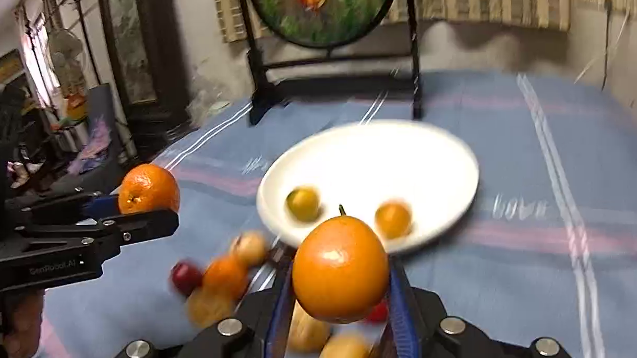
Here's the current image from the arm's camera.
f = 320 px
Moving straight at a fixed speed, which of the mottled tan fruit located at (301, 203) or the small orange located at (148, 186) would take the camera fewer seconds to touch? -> the small orange
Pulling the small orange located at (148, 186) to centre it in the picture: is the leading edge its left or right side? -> right
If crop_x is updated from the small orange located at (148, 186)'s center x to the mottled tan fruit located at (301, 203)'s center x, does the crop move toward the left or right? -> right
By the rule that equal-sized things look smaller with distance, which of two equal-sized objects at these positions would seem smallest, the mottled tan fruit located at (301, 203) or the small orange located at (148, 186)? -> the mottled tan fruit
